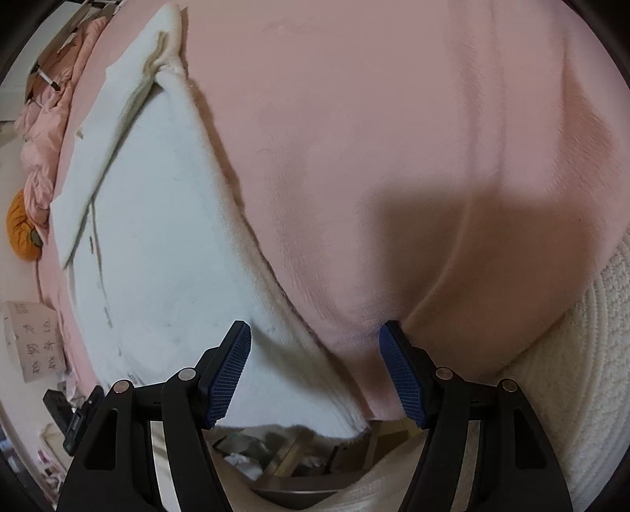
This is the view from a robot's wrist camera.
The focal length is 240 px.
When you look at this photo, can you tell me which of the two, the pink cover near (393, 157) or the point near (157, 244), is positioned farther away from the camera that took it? It would be the point near (157, 244).
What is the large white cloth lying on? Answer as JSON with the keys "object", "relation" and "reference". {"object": "white cloth", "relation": "on", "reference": "pink fabric"}
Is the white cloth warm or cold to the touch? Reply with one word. Unknown
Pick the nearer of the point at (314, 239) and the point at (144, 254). The point at (314, 239) is nearer the lens.
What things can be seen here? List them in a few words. White cloth, pink fabric, cream knitted fabric, round orange object, black gripper fingers
